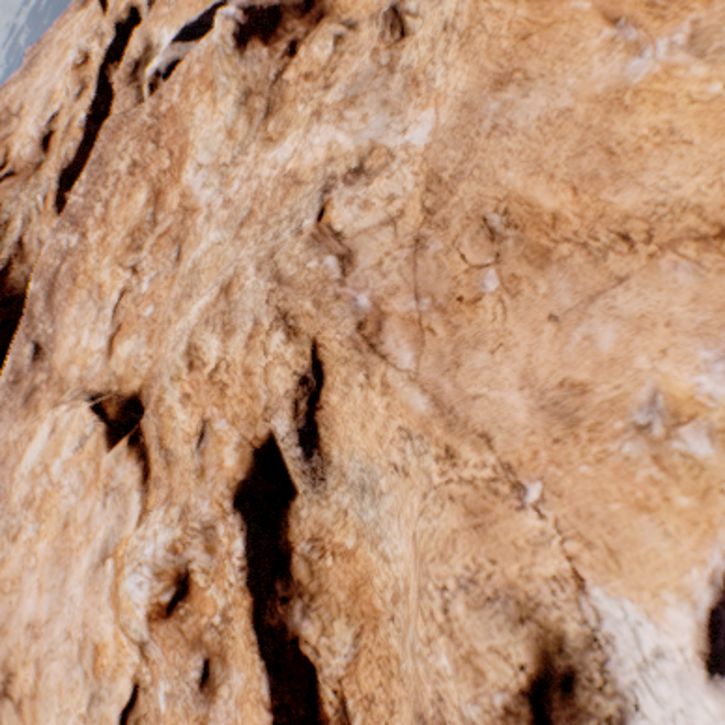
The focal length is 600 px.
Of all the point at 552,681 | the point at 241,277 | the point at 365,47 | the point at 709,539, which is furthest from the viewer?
the point at 365,47

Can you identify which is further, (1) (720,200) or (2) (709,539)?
(1) (720,200)

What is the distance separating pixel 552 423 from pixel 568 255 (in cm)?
473

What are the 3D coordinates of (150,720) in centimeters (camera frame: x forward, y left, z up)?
(1779, 617, -1043)

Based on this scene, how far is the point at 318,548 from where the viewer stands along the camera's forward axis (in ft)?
52.7

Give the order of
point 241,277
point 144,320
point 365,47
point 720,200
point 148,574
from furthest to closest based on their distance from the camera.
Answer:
point 144,320 > point 365,47 > point 241,277 > point 148,574 > point 720,200

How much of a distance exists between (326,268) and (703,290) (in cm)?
978

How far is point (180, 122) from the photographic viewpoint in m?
30.9

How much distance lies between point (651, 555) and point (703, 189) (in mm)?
7443

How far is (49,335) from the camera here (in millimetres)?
30972

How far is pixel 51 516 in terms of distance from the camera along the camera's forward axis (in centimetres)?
2331

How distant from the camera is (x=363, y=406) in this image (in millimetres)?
15071

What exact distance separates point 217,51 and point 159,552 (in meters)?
22.6

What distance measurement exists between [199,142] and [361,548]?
2232cm

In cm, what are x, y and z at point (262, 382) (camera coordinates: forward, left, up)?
(1719, 284, -55)

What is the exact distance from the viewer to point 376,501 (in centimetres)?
1476

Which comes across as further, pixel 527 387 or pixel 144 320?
pixel 144 320

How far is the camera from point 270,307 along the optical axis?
17.5 meters

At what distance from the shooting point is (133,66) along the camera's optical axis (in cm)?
3628

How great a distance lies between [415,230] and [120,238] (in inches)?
757

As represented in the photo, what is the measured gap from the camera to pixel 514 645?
34.5ft

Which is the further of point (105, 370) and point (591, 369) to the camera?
point (105, 370)

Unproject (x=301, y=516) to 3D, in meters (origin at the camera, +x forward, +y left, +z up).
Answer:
(16.57, 1.65, -4.23)
